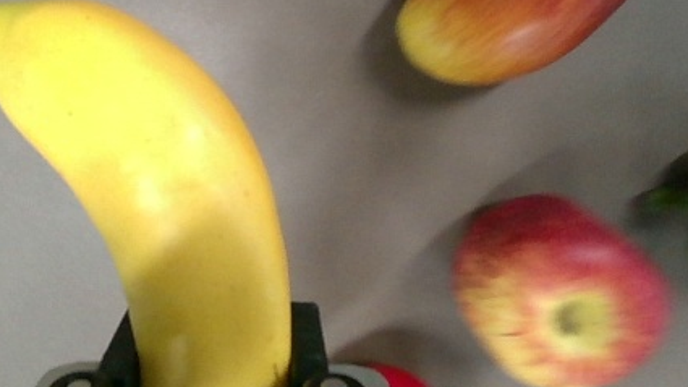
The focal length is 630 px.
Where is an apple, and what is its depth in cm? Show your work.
Position in the image: (564, 300)
Edges: (489, 354), (620, 233)
Size in the image = sqrt((620 - 489)^2 + (354 - 233)^2) = 178 px
Physical size ≈ 6.6 cm
Depth = focal length * physical size / size in the image = 630 * 6.6 / 178 = 23.4 cm
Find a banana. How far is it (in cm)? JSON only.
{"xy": [161, 161], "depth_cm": 12.3}
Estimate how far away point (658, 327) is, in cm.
22.7
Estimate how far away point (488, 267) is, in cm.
23.8
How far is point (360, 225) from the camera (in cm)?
29.2
